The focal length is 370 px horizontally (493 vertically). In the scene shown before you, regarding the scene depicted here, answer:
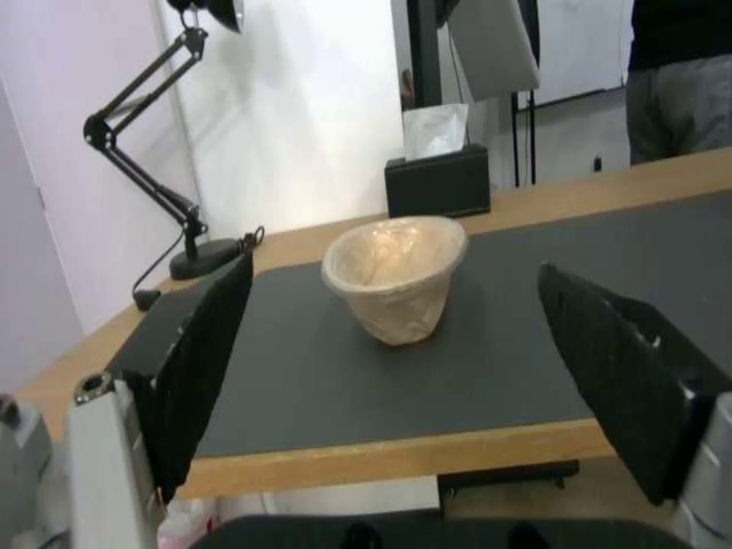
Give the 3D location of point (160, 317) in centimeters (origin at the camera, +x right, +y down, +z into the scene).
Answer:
(-5.0, 0.8, 9.1)

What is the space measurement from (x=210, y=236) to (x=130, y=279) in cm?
23.2

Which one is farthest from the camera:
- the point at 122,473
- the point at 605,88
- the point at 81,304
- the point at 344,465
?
the point at 605,88

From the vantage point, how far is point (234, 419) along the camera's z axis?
0.345 m

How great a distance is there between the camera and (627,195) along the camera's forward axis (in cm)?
63.6

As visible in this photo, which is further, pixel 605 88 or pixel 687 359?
pixel 605 88

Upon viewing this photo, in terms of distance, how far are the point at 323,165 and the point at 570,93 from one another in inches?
97.95

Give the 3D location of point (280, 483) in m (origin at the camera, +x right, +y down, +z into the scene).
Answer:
(-0.070, 0.129, 0.306)

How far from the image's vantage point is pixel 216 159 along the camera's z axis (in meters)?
0.908

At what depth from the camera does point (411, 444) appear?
28.1 cm

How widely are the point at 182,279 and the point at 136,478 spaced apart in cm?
75.3

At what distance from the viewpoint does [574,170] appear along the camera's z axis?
111.66 inches

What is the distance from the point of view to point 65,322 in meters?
0.960

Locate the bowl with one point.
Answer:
[397, 275]

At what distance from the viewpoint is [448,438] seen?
0.908 ft

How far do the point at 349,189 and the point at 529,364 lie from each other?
2.097ft

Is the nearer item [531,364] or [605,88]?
[531,364]

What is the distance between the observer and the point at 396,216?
731 millimetres
